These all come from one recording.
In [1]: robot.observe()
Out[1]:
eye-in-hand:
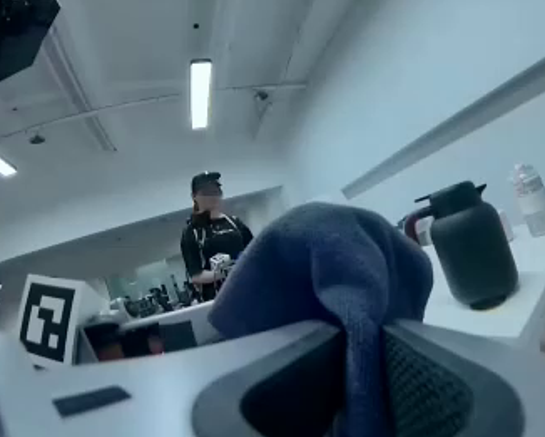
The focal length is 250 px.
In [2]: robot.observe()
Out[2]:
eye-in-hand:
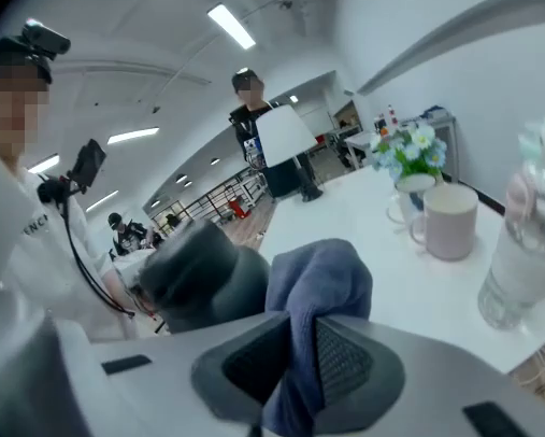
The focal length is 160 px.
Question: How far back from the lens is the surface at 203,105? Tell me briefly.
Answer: I'd estimate 11.6 ft.

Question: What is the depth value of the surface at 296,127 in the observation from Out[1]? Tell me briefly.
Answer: Somewhere near 12.9 ft.

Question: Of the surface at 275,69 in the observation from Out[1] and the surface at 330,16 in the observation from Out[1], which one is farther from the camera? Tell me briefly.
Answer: It would be the surface at 275,69 in the observation from Out[1].

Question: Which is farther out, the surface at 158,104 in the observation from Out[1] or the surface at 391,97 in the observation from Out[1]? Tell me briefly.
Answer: Farther: the surface at 158,104 in the observation from Out[1]

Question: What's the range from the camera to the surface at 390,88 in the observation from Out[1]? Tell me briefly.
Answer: Its depth is about 6.5 ft.

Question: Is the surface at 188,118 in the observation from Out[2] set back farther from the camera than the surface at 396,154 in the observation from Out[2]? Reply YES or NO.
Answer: YES

